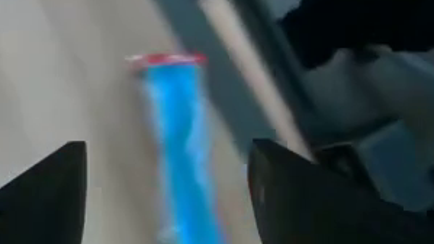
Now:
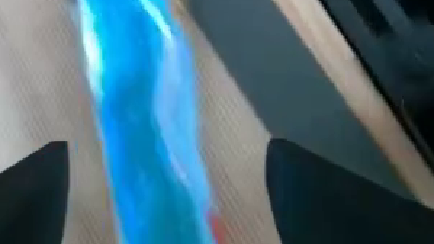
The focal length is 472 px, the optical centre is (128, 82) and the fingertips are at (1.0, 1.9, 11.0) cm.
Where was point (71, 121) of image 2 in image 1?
[138, 154]
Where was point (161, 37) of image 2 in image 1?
[192, 104]
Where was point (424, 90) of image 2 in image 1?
[327, 144]
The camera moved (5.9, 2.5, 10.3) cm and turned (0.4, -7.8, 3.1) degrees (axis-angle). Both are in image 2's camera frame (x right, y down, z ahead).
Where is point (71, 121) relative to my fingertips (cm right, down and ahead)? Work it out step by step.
In image 1: (138, 154)
Lens distortion: small
Corrected for the turn = (138, 154) rotated by (-0.4, 7.8, -3.1) degrees = (207, 156)
Shift in x = 207 - 71 = 136 px
Pixels from centre = 207 - 128 = 79 px
Depth = (focal length × move right - pixels from centre × move ahead) / shift = (472 × 5.9 - 79 × 10.3) / 136 = (2784.8 - 813.7) / 136 = 1971.1 / 136 = 14.5 cm
Right of the camera = (x - centre x) × depth / focal length = (71 - 128) × 14.5 / 472 = -1.8 cm
Down from the camera = (y - centre y) × depth / focal length = (121 - 82) × 14.5 / 472 = 1.2 cm
From the fingertips = (right, down, depth) - fingertips = (-1.8, 1.2, 14.5) - (1.0, 1.9, 11.0) = (-2.8, -0.7, 3.5) cm
Between the fingers? no
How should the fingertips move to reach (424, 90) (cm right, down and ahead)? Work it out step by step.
In image 1: (327, 144)
Lens distortion: small
Corrected for the turn = (327, 144) rotated by (-0.4, 7.8, -3.1) degrees = (412, 138)
Shift in y = 138 - 90 = 48 px
Pixels from centre = 138 - 82 = 56 px
Depth = (focal length × move down - pixels from centre × move ahead) / shift = (472 × 2.5 - 56 × 10.3) / 48 = (1180 - 576.8) / 48 = 603.2 / 48 = 12.6 cm
Right of the camera = (x - centre x) × depth / focal length = (424 - 128) × 12.6 / 472 = 7.9 cm
Down from the camera = (y - centre y) × depth / focal length = (90 - 82) × 12.6 / 472 = 0.2 cm
From the fingertips = (right, down, depth) - fingertips = (7.9, 0.2, 12.6) - (1.0, 1.9, 11.0) = (6.9, -1.7, 1.6) cm
Between the fingers? no
